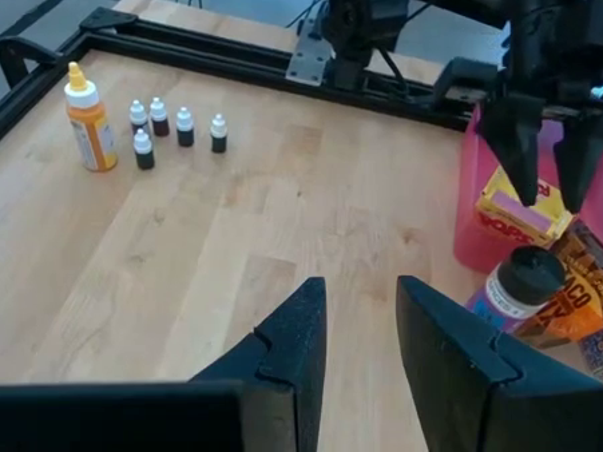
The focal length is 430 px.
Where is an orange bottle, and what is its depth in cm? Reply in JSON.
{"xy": [88, 118], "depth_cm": 41.3}
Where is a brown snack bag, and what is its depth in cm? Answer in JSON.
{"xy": [578, 285], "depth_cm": 36.2}
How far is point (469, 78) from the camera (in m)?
0.32
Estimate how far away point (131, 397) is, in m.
0.04
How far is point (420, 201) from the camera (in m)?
0.52
